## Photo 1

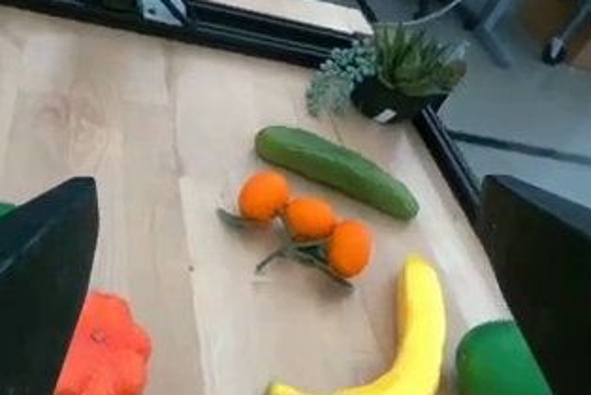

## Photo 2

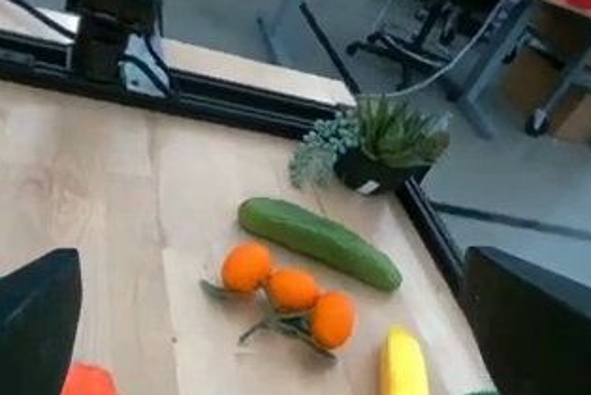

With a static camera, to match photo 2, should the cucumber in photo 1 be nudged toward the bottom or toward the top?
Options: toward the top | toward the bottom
toward the bottom

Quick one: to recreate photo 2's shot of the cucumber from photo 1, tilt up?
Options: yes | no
yes

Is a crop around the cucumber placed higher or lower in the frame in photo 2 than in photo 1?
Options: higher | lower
lower

